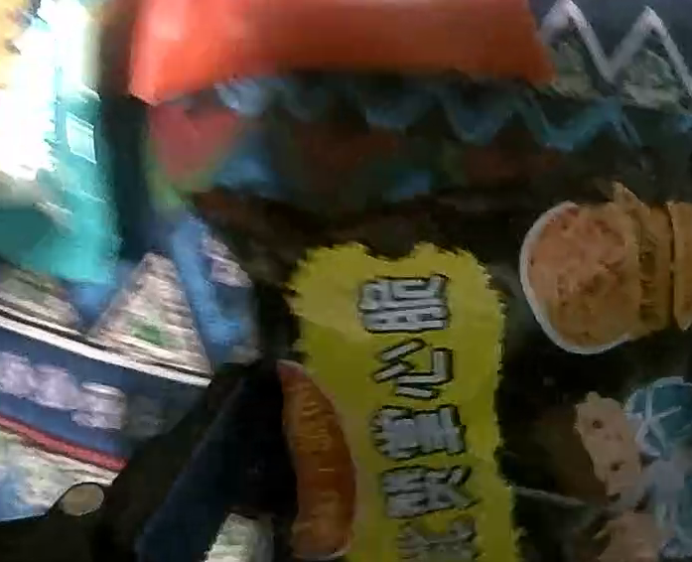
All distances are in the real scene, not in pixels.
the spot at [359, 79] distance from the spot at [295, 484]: 6.7 cm
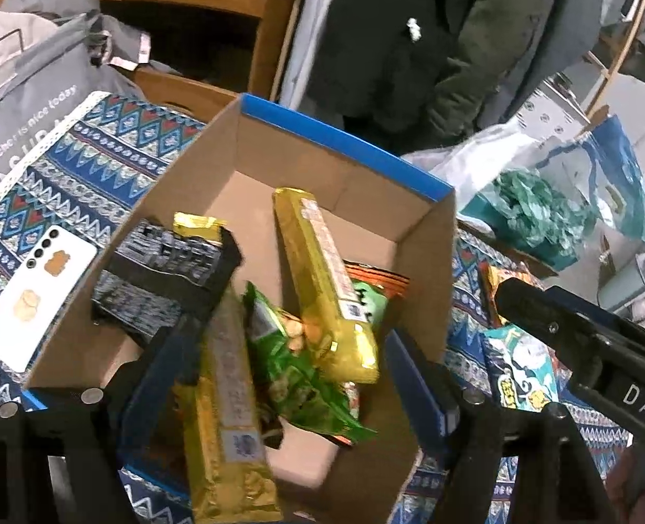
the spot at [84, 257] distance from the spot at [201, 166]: 15.9 cm
